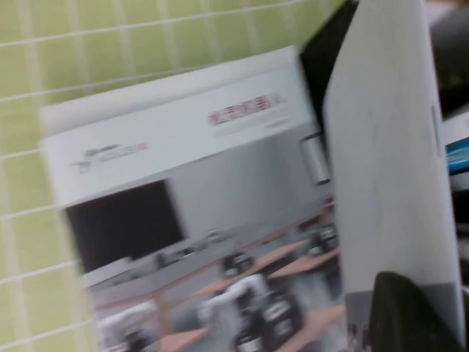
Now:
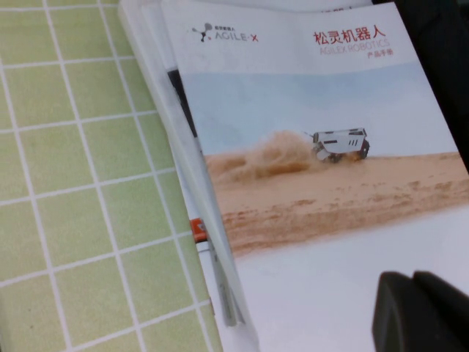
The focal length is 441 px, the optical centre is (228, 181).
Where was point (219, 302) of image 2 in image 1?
out of view
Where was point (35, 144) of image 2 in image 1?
out of view
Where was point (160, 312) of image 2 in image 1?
out of view
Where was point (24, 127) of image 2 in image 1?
out of view
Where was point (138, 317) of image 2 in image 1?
out of view
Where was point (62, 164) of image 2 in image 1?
out of view
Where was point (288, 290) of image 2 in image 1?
out of view
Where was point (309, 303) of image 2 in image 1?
out of view
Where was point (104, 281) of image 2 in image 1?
out of view
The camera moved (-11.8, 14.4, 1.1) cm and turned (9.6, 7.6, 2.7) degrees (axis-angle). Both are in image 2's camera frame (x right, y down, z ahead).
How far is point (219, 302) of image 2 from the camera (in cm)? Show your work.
Same point in image 1: out of view, so can't triangulate
Depth ≈ 28.8 cm
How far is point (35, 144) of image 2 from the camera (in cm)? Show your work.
Same point in image 1: out of view, so can't triangulate
Depth ≈ 29.1 cm
